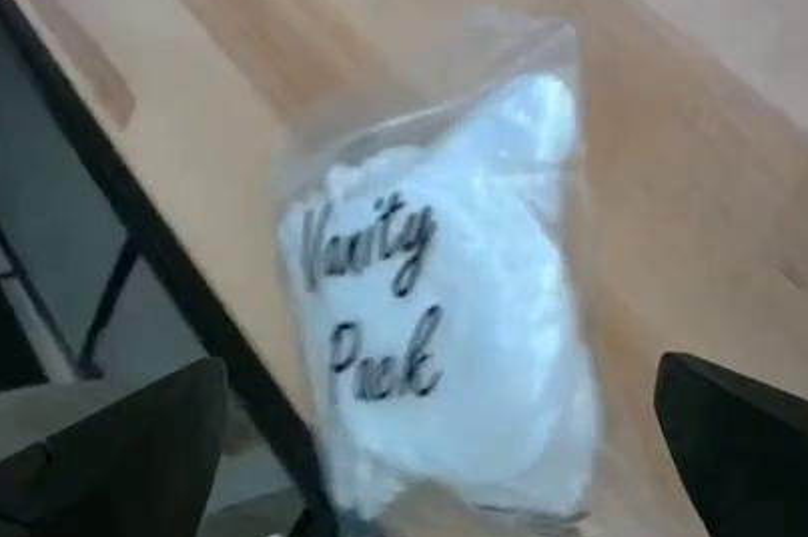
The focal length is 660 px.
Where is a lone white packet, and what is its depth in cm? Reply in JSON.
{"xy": [450, 365], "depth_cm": 12.3}
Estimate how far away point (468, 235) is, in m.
0.117
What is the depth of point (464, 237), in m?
0.118
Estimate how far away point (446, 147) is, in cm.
12.0
